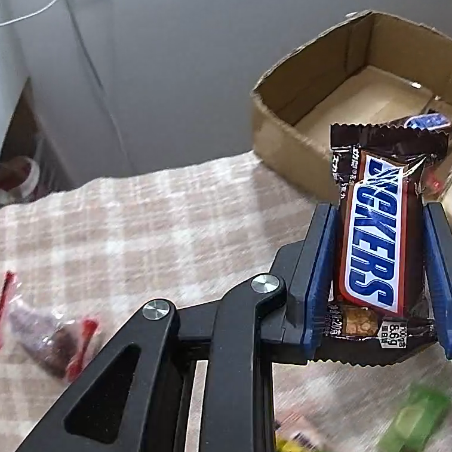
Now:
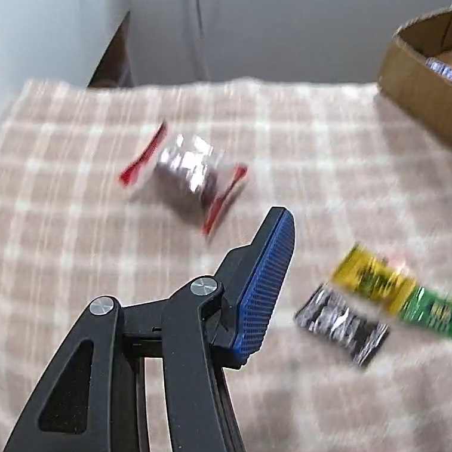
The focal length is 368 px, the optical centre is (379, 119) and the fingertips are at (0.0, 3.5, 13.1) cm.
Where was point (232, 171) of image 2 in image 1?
[80, 329]
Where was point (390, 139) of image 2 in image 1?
[273, 237]
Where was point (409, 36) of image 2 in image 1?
[282, 80]
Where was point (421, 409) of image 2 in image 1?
out of view
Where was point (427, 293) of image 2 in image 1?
out of view
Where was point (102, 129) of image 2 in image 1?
out of view
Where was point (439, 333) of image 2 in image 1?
out of view
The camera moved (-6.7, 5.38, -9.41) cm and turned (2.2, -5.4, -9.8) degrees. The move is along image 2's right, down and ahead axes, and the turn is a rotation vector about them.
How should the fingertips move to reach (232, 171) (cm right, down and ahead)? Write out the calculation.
In image 1: (80, 329)
Lens distortion: too large to triangulate
Depth by eye ≈ 22.3 cm
Right of the camera ≈ -9.5 cm
Down from the camera ≈ 3.4 cm
From the fingertips = (right, down, depth) - fingertips = (-9.5, 3.4, 22.3) - (0.0, 3.5, 13.1) = (-9.5, -0.1, 9.2) cm
Between the fingers? no
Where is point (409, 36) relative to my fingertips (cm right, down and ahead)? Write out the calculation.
In image 1: (282, 80)
Lens distortion: small
Without the rotation = (282, 80) rotated by (-2.2, 5.4, 9.8) degrees = (325, 82)
Parallax in x = 325 - 409 = -84 px
Pixels from centre = 325 - 379 = -54 px
Depth = (focal length · move right - pixels from centre · move ahead) / parallax = (368 · (-6.7) - (-54) · (-9.41)) / (-84) = (-2465.6 - 508.14) / (-84) = -2973.74 / (-84) = 35.4 cm
Right of the camera ≈ 2.9 cm
Down from the camera ≈ -8.2 cm
From the fingertips = (right, down, depth) - fingertips = (2.9, -8.2, 35.4) - (0.0, 3.5, 13.1) = (2.9, -11.7, 22.3) cm
Between the fingers? no
